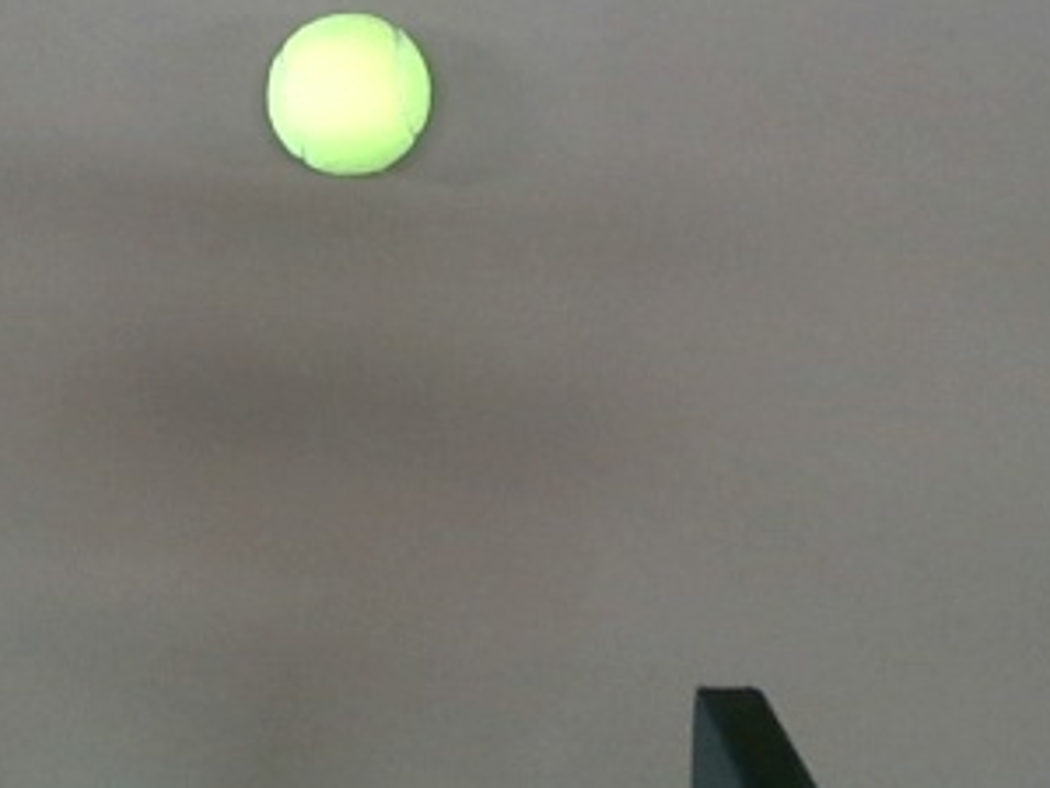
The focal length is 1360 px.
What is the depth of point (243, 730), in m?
0.639
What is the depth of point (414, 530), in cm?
61.4
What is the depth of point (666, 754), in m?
0.639
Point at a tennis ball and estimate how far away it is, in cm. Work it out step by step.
Pixel: (351, 85)
Endpoints: (267, 94), (428, 94)
Size in pixels = 428 - 267 = 161 px
Physical size ~ 6.3 cm
Distance = focal length * physical size / size in pixels = 1360 * 6.3 / 161 = 53.2 cm
